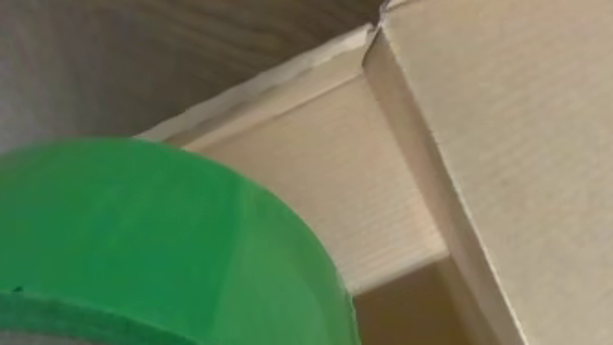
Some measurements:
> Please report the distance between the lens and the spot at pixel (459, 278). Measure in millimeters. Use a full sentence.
The camera sees the spot at pixel (459, 278) at a depth of 262 millimetres.
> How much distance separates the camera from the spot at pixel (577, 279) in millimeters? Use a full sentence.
The spot at pixel (577, 279) has a depth from the camera of 172 millimetres.
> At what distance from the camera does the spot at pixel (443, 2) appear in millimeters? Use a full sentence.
Along the camera's viewing axis, the spot at pixel (443, 2) is 164 millimetres out.
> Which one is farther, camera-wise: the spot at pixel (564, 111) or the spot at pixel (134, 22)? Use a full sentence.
Comparing the spot at pixel (564, 111) with the spot at pixel (134, 22), the object at greater depth is the spot at pixel (134, 22).
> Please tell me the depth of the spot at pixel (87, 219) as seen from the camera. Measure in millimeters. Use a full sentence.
The picture puts the spot at pixel (87, 219) at a depth of 73 millimetres.
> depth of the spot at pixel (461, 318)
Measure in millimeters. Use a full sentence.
The picture puts the spot at pixel (461, 318) at a depth of 263 millimetres.
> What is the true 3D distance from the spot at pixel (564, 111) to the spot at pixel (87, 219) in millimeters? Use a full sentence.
The spot at pixel (564, 111) and the spot at pixel (87, 219) sit about 146 millimetres from each other.
